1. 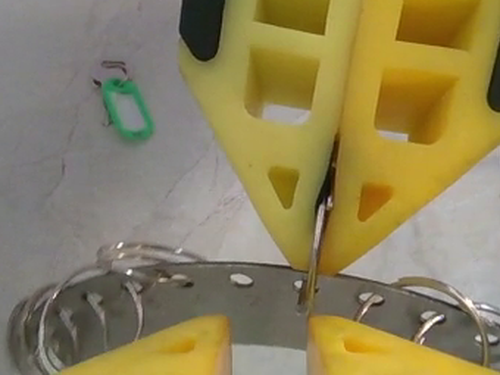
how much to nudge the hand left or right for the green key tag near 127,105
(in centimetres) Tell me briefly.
8.2 centimetres left, more or less.
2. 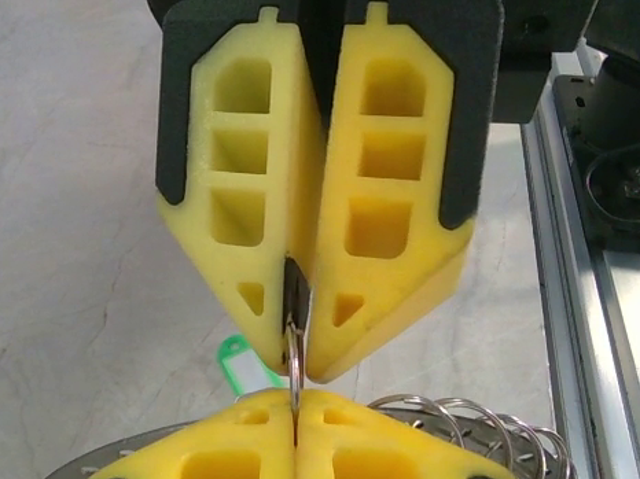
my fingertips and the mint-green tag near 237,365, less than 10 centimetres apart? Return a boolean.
False
